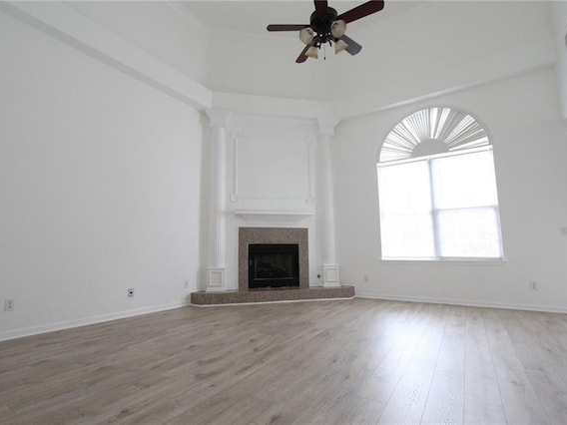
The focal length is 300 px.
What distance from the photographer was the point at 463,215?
206 inches

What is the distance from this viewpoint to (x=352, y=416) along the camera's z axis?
1.62 meters

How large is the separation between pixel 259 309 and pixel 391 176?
11.7ft

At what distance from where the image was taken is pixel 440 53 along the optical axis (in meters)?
5.52

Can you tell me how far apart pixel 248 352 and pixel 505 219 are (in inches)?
176

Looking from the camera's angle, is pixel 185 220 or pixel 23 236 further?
pixel 185 220

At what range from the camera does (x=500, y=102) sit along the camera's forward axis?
5014mm

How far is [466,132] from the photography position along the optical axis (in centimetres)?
527

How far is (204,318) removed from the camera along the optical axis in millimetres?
3996

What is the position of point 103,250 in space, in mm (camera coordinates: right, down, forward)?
(-2422, 515, 3922)

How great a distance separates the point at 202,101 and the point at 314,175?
8.56 feet

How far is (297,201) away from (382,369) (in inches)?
160

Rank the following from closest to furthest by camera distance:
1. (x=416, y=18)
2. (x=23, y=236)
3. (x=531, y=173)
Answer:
(x=23, y=236), (x=531, y=173), (x=416, y=18)

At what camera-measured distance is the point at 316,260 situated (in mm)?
6015

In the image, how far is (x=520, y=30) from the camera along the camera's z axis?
16.1 ft

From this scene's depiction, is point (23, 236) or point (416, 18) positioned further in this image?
point (416, 18)

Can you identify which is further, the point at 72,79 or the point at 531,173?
the point at 531,173

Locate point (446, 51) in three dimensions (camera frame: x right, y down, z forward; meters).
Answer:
(2.87, -2.85, 5.47)

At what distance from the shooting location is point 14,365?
2.30 meters

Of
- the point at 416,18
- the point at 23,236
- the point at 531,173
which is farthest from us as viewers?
the point at 416,18

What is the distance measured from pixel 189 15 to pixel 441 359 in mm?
6524

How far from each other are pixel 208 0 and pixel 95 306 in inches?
213

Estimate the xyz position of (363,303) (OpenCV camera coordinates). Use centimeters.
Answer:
(133, 152, 509)
